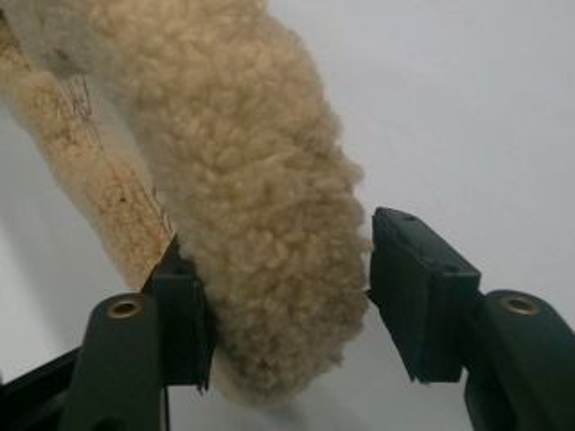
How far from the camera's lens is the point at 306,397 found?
14.1cm

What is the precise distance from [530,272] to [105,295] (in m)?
0.18

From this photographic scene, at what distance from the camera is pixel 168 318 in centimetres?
6.8

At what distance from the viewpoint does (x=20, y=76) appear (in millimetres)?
184

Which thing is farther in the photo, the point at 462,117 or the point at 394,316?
the point at 462,117

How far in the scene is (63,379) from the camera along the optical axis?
59 mm

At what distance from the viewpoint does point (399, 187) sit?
19.2cm

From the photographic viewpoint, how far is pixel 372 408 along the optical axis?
13.8cm

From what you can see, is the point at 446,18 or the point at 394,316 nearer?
the point at 394,316

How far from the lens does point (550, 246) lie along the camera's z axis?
171 mm

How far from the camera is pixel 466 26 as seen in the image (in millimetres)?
265

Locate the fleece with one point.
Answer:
(263, 234)

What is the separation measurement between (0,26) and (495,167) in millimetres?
263

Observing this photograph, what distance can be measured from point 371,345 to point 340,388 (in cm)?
2.0

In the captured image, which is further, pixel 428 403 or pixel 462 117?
pixel 462 117

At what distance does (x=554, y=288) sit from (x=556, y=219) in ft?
0.11

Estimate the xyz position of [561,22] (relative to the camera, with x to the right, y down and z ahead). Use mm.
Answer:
(177, -125, 262)

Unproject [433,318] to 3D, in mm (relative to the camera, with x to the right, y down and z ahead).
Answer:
(27, 19, 73)
